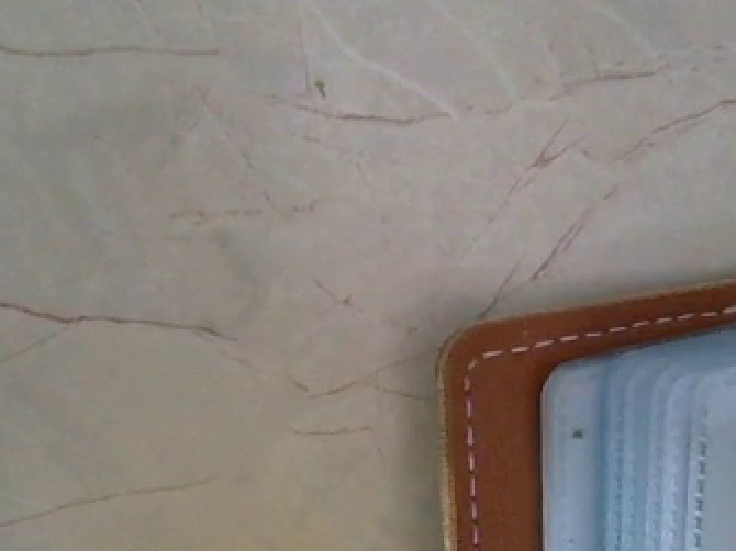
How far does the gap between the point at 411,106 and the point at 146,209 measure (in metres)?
0.03

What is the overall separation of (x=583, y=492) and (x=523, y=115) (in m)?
0.04

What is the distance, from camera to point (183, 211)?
0.278ft

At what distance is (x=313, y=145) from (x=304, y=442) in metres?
0.03

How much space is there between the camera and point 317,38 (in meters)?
0.09

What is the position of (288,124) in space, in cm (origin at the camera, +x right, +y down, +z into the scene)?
(-0.8, -1.5, 8.6)

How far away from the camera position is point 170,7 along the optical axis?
0.266ft

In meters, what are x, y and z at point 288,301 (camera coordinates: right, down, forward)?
(-0.008, 0.003, 0.089)

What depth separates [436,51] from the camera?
88mm

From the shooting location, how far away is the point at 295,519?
3.71 inches

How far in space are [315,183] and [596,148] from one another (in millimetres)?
31

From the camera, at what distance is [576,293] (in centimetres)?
9.8

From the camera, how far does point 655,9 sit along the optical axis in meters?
0.09

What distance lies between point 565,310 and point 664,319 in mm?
13

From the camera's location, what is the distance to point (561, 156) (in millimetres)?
94

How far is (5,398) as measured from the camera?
0.275ft

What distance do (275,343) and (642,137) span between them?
0.05m

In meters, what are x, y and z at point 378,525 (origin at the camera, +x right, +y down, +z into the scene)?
(0.001, 0.029, 0.097)
